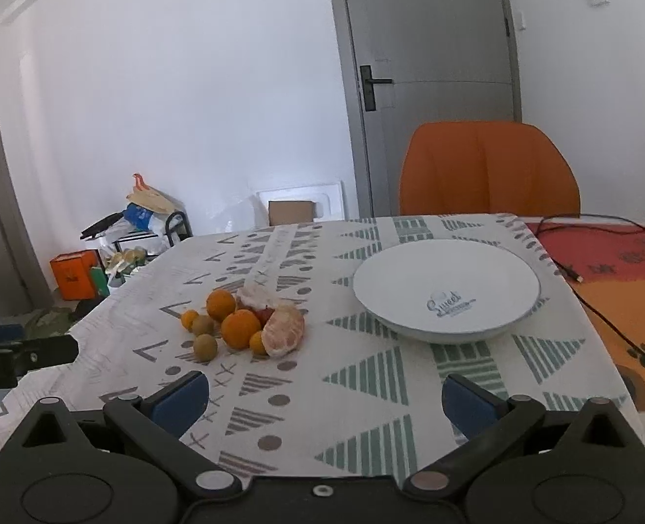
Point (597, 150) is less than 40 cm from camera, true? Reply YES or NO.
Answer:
NO
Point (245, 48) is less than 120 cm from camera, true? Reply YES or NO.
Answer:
NO
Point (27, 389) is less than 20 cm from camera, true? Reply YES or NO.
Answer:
NO
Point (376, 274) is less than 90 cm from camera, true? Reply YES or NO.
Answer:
YES
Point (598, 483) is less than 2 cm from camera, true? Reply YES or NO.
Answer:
NO
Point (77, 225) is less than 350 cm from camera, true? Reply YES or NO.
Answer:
YES
